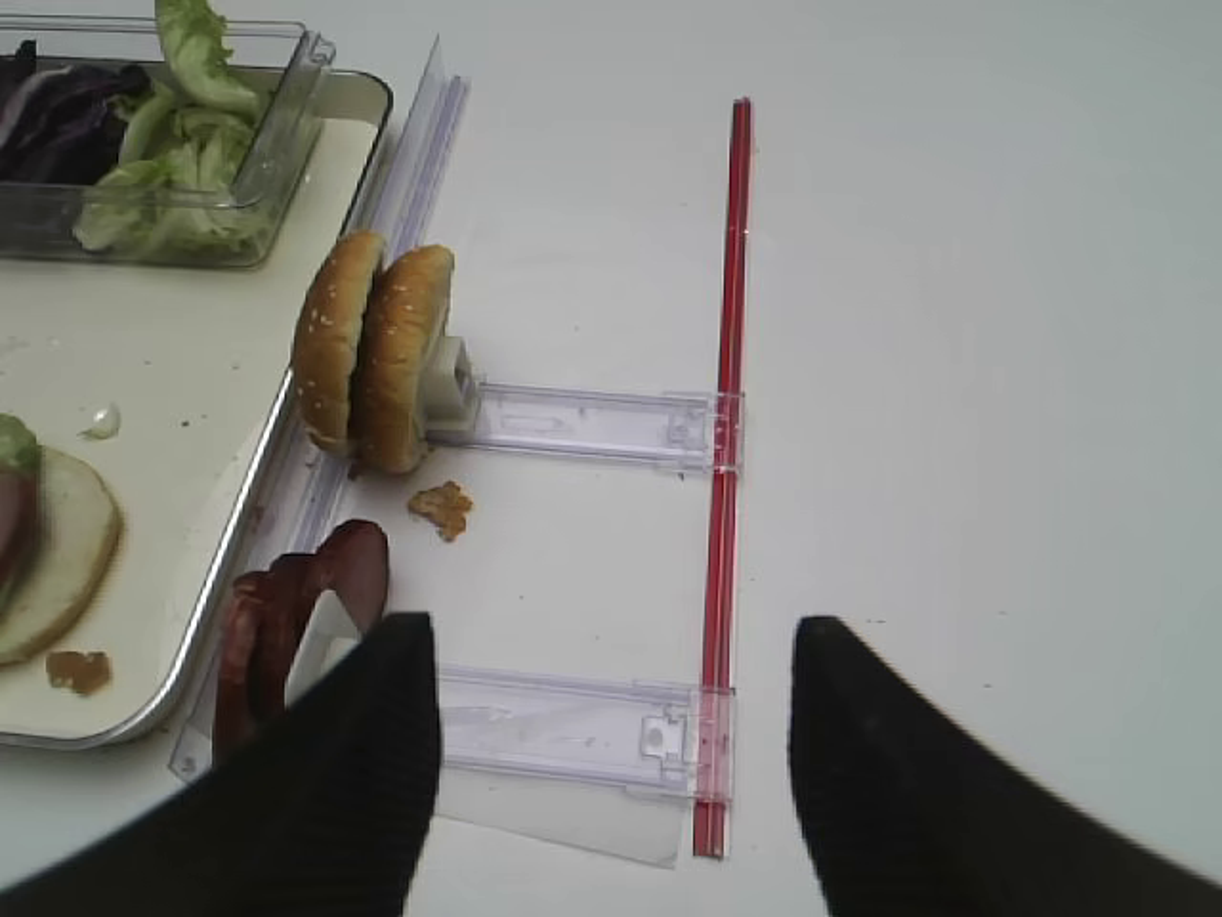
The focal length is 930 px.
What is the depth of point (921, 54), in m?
0.547
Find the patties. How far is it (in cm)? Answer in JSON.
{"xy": [289, 612], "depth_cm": 29.5}
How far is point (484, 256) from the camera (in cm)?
45.9
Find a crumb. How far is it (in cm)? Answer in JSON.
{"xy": [443, 509], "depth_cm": 37.8}
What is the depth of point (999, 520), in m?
0.374
